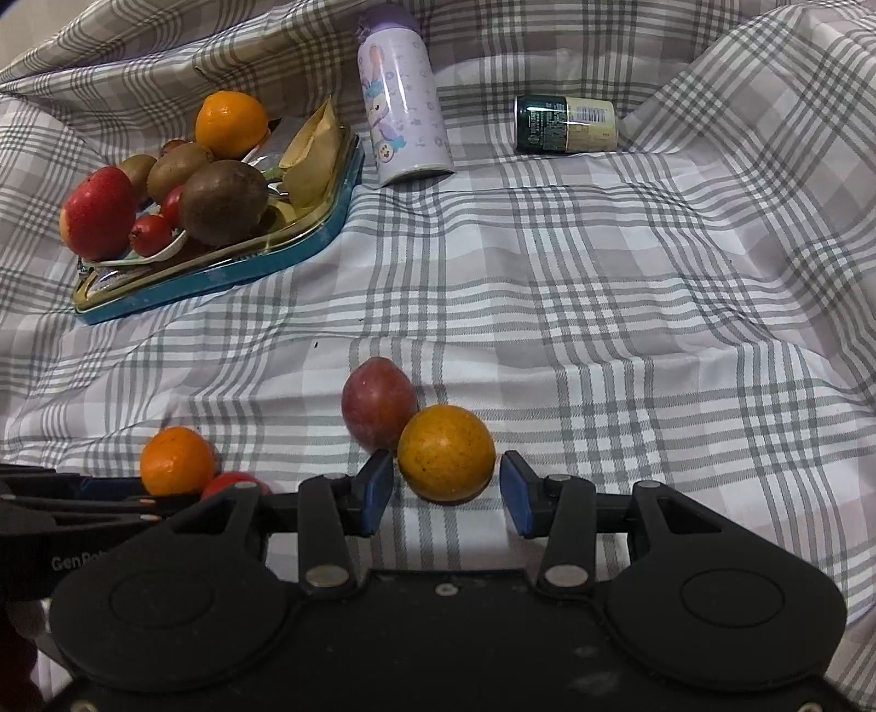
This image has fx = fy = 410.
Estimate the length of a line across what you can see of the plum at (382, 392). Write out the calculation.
Actual size ≈ 3.6 cm
Edge pixels: (357, 439), (397, 368)
Size in the image = √((397 − 357)² + (439 − 368)²) = 81 px
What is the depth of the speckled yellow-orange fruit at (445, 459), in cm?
15.6
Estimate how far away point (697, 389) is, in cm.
17.2
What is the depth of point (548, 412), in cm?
17.9
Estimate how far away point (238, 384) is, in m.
0.204
